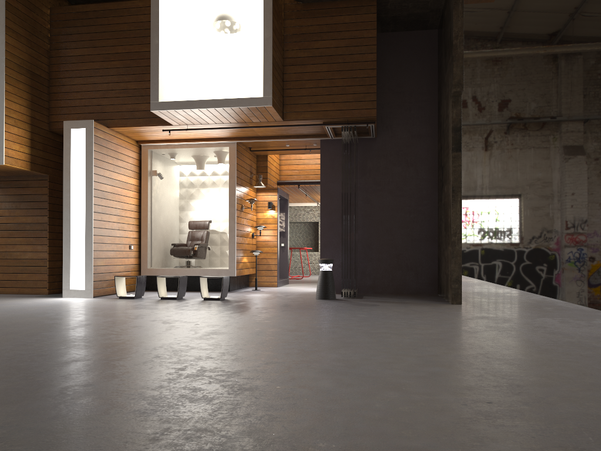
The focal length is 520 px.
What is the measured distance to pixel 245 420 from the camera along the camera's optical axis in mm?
2362

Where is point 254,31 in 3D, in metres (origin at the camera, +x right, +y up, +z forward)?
(-0.88, 4.18, 9.87)

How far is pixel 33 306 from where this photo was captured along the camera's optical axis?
7.47 meters

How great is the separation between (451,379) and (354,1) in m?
7.55

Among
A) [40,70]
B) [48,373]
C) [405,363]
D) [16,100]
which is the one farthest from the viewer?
[40,70]

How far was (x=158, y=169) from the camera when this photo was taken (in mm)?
11207

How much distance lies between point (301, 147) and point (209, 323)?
6.39 meters

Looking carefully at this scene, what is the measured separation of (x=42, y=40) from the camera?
373 inches

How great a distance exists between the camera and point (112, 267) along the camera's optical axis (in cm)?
964

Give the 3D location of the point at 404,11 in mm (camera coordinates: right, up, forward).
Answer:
(1849, 4258, 9226)

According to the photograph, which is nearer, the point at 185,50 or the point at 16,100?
the point at 16,100

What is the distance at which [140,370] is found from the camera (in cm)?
337

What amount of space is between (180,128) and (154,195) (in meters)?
2.01

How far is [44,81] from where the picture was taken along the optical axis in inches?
375

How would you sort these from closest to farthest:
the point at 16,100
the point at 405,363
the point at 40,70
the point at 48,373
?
the point at 48,373
the point at 405,363
the point at 16,100
the point at 40,70

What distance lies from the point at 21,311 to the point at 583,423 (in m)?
6.70

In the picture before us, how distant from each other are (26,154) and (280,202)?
6061 millimetres

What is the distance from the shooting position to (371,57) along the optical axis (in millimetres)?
8747

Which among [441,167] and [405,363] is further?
[441,167]

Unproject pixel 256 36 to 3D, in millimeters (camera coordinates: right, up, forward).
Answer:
(-841, 4085, 9865)

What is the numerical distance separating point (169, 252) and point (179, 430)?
9913mm

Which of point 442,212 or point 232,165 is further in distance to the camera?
point 232,165

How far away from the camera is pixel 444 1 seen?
8862mm
